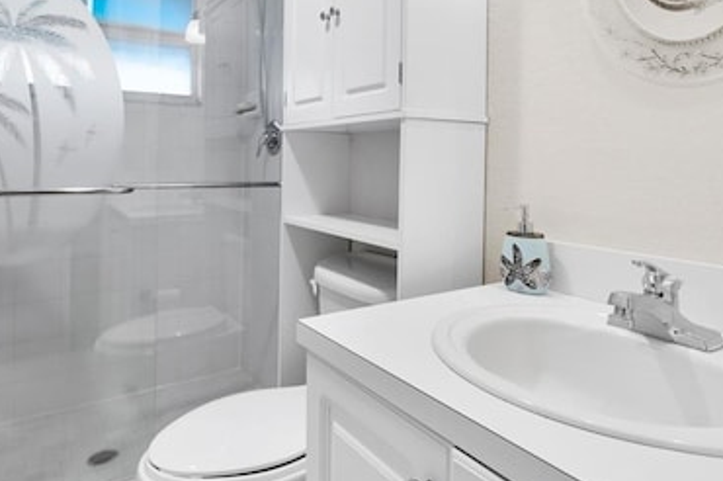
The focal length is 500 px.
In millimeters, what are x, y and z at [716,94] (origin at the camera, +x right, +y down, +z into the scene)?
(653, -272, 898)

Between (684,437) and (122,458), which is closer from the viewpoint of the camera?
(684,437)

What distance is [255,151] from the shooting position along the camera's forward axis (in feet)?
6.47

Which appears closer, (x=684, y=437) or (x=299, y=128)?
(x=684, y=437)

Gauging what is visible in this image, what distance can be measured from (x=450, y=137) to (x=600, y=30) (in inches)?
16.6

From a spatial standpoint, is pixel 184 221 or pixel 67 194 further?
pixel 184 221

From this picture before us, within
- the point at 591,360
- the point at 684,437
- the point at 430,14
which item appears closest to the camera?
the point at 684,437

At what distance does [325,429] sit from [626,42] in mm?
970

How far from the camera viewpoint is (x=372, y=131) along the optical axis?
173 centimetres

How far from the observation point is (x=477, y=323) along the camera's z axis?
0.96 meters

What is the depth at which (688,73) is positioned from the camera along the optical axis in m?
0.93

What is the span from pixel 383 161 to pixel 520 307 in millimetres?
817

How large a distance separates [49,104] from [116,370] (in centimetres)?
99

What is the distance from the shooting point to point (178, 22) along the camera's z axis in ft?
5.92

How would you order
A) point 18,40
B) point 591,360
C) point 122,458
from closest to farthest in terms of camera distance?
1. point 591,360
2. point 18,40
3. point 122,458

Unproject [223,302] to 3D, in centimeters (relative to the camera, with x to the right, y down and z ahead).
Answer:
(-56, 23, 209)

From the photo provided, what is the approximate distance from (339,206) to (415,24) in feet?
2.76

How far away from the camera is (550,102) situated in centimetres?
118

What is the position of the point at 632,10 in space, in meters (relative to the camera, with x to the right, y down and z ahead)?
(0.56, -0.47, 0.98)

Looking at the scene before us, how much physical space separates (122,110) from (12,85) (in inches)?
12.8

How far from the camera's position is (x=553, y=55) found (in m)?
1.15

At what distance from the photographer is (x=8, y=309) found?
185 centimetres

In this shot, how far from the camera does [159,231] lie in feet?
6.39
